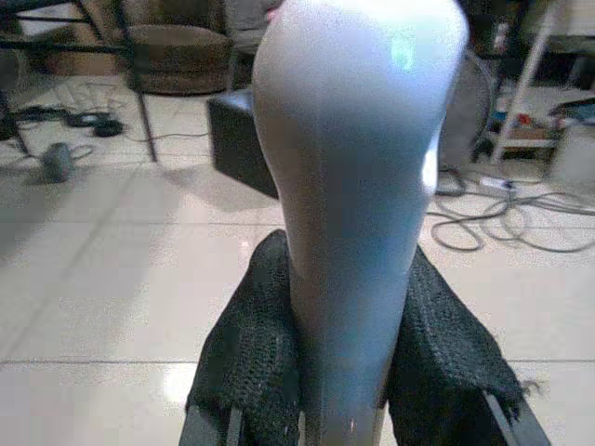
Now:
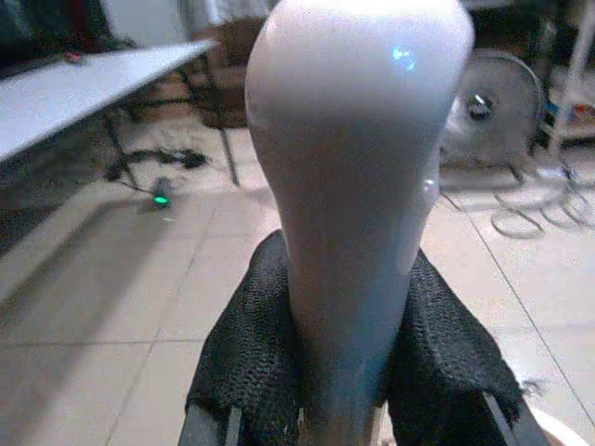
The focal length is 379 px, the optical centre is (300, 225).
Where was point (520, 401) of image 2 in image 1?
on the gripper
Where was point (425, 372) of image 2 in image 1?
on the gripper
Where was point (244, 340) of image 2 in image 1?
on the gripper
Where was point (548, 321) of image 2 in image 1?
hidden
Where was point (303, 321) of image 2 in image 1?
on the gripper
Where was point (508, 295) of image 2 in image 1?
hidden
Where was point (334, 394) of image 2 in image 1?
on the gripper
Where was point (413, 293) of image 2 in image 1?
on the gripper
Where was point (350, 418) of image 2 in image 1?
on the gripper
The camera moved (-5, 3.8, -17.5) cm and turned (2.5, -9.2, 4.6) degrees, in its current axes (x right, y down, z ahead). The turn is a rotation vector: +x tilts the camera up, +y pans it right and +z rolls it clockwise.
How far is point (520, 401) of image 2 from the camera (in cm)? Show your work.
Match in image 1: it moves with the camera, so can't triangulate
Depth ≈ 5.5 cm
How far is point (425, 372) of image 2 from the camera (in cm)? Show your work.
Match in image 1: it moves with the camera, so can't triangulate
Depth ≈ 5.6 cm
